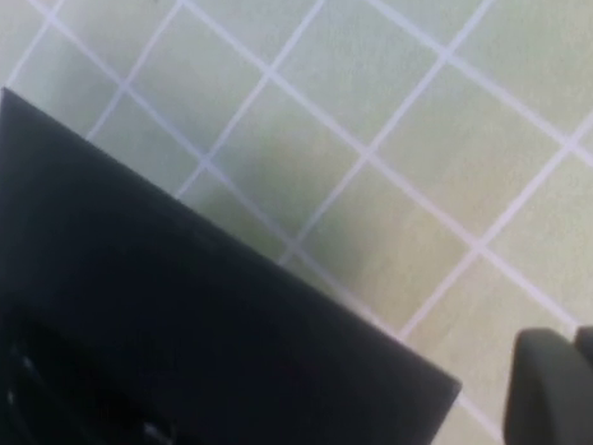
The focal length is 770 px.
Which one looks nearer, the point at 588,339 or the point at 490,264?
the point at 588,339

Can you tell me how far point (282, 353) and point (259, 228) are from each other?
65 mm

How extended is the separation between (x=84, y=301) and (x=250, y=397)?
0.218ft

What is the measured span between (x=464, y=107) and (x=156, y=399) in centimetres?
13.2

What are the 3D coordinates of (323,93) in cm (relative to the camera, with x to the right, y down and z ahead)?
(0.9, -4.3, 26.0)

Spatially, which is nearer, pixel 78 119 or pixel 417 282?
pixel 417 282

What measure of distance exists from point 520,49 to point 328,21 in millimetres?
64

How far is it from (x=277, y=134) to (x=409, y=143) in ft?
0.152

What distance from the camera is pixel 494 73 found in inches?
9.43

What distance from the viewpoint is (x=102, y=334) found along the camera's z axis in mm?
246

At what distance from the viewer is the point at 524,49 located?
237 mm

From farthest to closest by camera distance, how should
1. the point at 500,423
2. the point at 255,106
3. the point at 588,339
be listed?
the point at 255,106
the point at 500,423
the point at 588,339

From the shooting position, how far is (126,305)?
0.238m

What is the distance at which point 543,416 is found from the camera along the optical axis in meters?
0.097

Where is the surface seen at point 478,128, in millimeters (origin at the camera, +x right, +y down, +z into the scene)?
(56, -29, 240)

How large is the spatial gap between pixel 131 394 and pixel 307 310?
3.08 inches

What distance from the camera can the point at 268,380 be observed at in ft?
0.702

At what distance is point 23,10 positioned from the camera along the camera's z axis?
31.2cm

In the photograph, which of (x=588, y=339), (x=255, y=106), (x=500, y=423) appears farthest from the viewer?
(x=255, y=106)

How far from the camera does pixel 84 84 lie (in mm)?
297

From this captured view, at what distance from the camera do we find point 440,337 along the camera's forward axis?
0.238 metres

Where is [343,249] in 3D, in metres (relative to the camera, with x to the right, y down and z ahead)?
(0.015, 0.009, 0.252)
